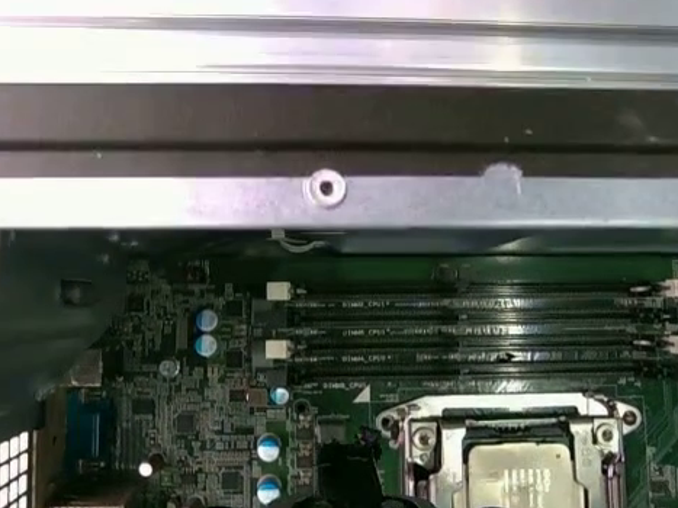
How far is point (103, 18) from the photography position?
238mm

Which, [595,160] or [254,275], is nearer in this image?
[595,160]

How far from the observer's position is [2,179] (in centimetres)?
7.0

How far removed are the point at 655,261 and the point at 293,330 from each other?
149 millimetres

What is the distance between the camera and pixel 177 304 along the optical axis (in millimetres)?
220

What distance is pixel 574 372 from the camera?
0.752ft

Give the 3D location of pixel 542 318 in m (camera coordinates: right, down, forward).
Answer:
(0.080, 0.025, 0.230)

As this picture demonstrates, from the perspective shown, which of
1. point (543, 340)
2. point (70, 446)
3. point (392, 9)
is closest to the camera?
point (70, 446)

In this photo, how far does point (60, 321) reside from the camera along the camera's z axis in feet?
0.431

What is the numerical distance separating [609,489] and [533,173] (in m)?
0.192

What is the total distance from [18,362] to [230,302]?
10.6 cm

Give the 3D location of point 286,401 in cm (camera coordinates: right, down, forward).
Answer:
(-2.0, 5.6, 21.9)

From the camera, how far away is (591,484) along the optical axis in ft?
0.723

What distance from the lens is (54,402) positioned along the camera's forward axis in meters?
0.189

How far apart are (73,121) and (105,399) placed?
6.56 inches

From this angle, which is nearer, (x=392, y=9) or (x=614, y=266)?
(x=614, y=266)

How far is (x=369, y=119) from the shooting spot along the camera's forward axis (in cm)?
7.4

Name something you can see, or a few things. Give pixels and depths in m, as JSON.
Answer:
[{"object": "cpu", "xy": [523, 488], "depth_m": 0.217}]
